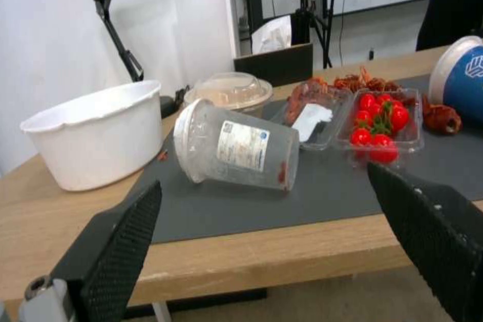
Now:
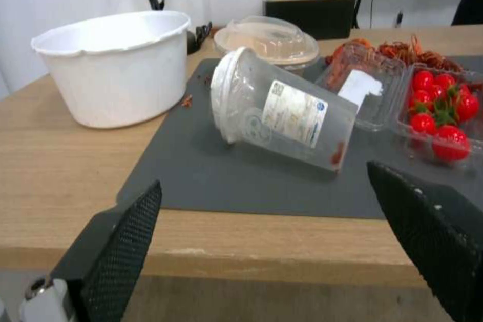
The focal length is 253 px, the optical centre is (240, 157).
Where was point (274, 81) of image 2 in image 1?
[225, 121]
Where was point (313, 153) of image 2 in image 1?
[262, 176]
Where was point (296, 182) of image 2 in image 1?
[253, 205]
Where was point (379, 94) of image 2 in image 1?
[329, 120]
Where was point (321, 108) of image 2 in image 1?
[264, 136]
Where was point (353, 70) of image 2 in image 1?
[307, 104]
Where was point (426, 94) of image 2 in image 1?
[366, 113]
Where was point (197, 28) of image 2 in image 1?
[176, 92]
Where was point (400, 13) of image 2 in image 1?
[371, 50]
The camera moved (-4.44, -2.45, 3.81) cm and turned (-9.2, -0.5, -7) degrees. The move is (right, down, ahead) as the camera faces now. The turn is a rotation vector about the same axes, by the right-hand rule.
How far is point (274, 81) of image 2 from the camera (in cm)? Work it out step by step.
Same point in image 1: (225, 121)
Lens distortion: small, but non-square pixels can throw off triangulation
Estimated depth ≈ 26.5 cm
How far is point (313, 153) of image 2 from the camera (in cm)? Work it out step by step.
Same point in image 1: (262, 176)
Lens distortion: small
Corrected for the turn = (262, 176) rotated by (9.2, 0.5, 7) degrees = (264, 138)
Shift in x = 264 - 313 = -49 px
Pixels from centre = 264 - 240 = 24 px
Depth = (focal length × move right - pixels from centre × move ahead) / shift = (253 × (-4.44) - 24 × 3.81) / (-49) = (-1123.32 - 91.44) / (-49) = -1214.76 / (-49) = 24.8 cm
